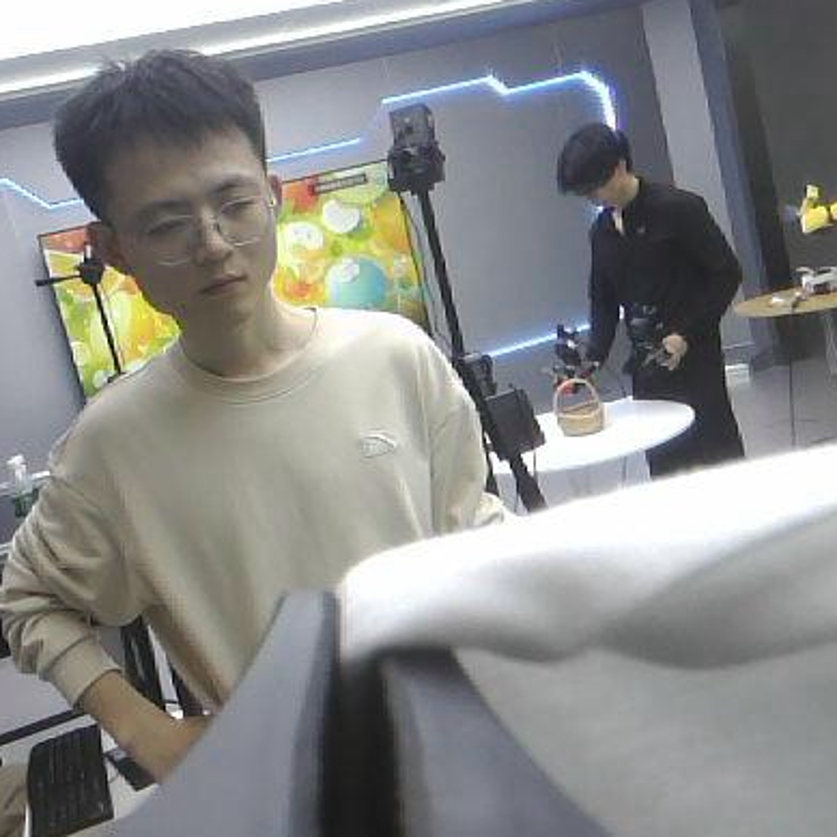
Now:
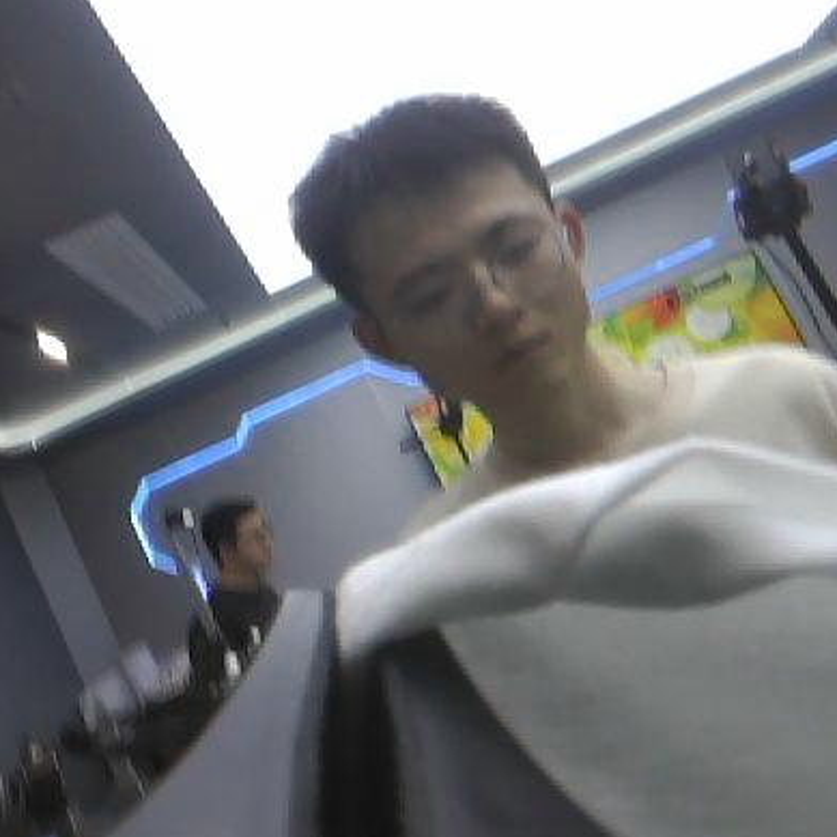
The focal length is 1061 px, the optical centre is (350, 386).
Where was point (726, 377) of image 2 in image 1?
[355, 334]
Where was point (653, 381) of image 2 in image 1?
[306, 323]
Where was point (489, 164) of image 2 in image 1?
[230, 132]
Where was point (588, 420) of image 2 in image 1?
[256, 344]
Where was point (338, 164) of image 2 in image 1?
[113, 99]
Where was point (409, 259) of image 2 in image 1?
[154, 194]
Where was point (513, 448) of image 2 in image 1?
[194, 354]
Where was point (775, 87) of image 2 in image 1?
[443, 13]
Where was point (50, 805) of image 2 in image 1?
out of view
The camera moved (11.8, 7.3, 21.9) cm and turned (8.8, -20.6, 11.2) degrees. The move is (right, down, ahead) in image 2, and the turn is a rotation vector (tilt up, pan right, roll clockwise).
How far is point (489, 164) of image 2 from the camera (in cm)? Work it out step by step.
In image 1: (230, 132)
Lens distortion: small
Without the rotation = (230, 132) rotated by (-8.8, 20.6, -11.2) degrees = (582, 287)
Parallax in y = 287 - 164 = 123 px
Pixels from centre = 287 - 386 = -99 px
Depth = (focal length · move down - pixels from centre · move ahead) / parallax = (1061 · 7.3 - (-99) · 21.9) / 123 = (7745.3 - (-2168.1)) / 123 = 9913.4 / 123 = 80.6 cm
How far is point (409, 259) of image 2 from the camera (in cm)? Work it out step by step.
In image 1: (154, 194)
Lens distortion: small
Without the rotation = (154, 194) rotated by (-8.8, 20.6, -11.2) degrees = (521, 364)
Parallax in x = 521 - 409 = 112 px
Pixels from centre = 521 - 350 = 171 px
Depth = (focal length · move right - pixels from centre · move ahead) / parallax = (1061 · 11.8 - 171 · 21.9) / 112 = (12519.8 - 3744.9) / 112 = 8774.9 / 112 = 78.3 cm
